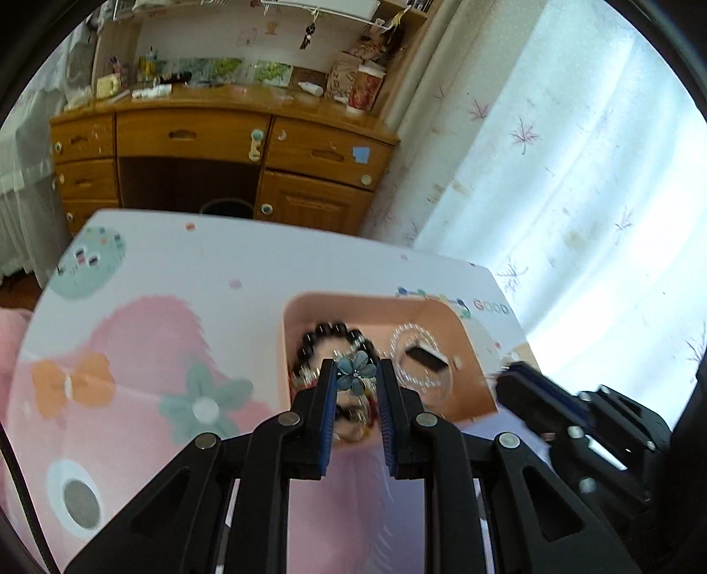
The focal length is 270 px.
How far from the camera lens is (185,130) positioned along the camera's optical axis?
0.516 metres

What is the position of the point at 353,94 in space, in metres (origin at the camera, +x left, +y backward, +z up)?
(-0.005, -0.693, 0.657)

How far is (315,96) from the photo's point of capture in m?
0.802

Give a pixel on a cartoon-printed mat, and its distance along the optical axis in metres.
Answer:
(154, 335), 0.192 metres

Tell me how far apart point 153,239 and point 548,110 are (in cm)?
61.7

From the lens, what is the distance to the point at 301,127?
1.921ft

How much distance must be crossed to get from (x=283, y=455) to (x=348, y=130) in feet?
2.369

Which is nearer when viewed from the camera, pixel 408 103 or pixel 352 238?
pixel 352 238

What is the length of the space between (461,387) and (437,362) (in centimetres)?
3.6

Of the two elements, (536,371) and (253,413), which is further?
(253,413)

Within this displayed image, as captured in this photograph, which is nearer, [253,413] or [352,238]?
[253,413]

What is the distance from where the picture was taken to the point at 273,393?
0.670 ft

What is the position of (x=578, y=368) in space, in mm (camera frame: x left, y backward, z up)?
(-311, -270, -96)

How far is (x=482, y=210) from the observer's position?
0.442 metres

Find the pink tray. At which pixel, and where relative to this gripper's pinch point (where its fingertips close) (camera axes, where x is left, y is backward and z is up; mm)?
(464,341), offset (-112, -122, -7)

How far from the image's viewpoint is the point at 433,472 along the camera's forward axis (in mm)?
60

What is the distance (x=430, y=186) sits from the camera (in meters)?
0.520

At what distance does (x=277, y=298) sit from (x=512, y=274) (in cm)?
38.4

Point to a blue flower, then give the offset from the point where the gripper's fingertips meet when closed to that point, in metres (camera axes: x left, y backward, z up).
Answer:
[355, 372], offset (-0.002, 0.004, 0.000)

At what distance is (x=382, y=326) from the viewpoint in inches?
11.14
